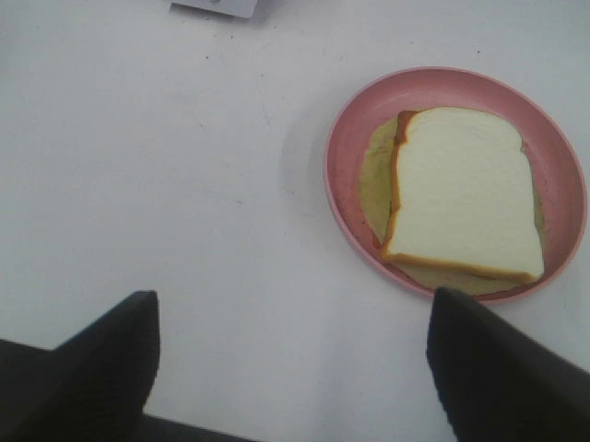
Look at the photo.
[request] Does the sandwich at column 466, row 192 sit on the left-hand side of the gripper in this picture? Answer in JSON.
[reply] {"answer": false}
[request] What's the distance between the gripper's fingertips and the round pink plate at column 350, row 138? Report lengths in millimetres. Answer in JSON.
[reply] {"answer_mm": 285}
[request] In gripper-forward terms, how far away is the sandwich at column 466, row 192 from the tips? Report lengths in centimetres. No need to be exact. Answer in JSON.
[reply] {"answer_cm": 21}
